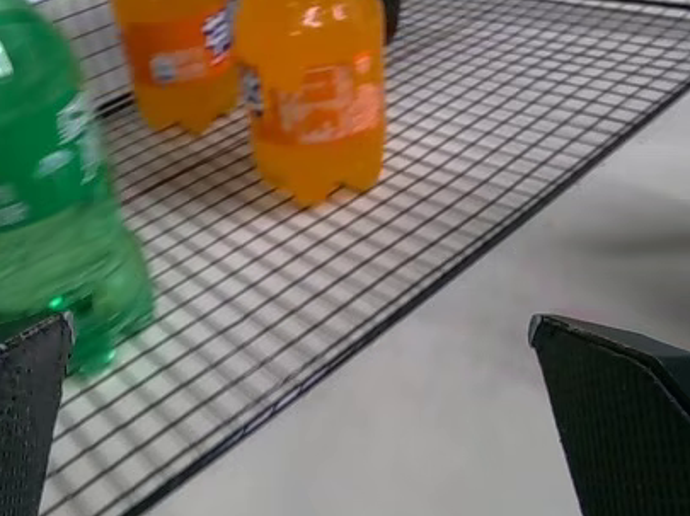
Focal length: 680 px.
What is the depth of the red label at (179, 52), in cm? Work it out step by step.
Real span ~ 3.2 cm
Edge pixels: (174, 20), (184, 82)
Span in the image = sqrt((184 - 174)**2 + (82 - 20)**2) = 63 px
Depth = focal length * real span / span in the image = 680 * 3.2 / 63 = 34.5 cm
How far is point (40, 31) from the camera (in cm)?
18.6
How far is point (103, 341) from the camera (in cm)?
23.8
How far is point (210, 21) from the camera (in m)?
0.34
